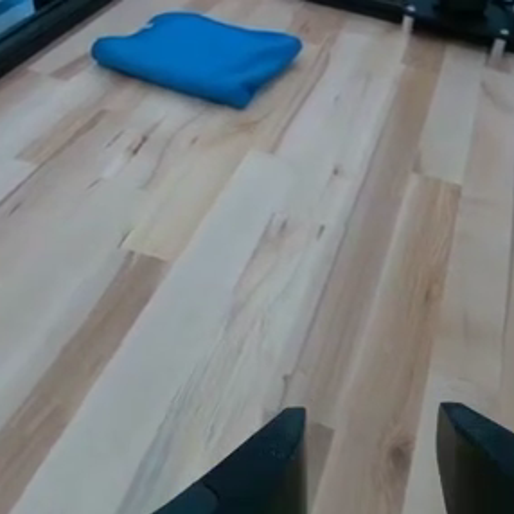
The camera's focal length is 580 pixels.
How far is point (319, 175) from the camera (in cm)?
46.7
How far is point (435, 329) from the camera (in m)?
0.377
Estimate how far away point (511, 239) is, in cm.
44.9
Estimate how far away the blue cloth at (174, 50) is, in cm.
52.9
